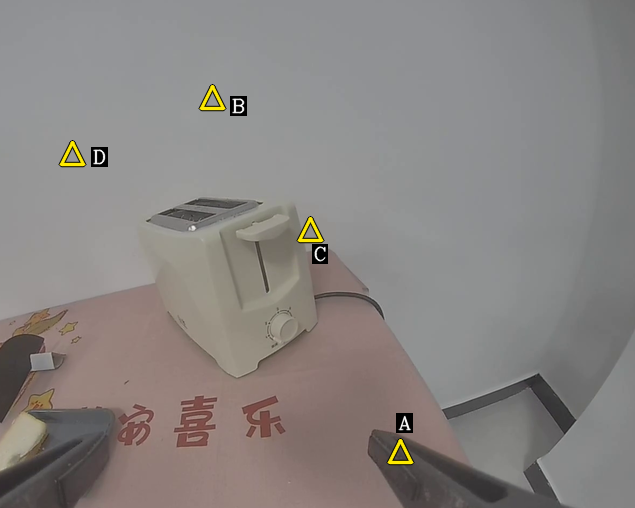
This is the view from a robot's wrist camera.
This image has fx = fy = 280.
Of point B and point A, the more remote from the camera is point B.
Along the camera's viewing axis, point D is 40.3 cm out.
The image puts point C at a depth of 59.7 cm.
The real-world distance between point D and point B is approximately 30.1 cm.
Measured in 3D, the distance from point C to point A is 53.2 cm.
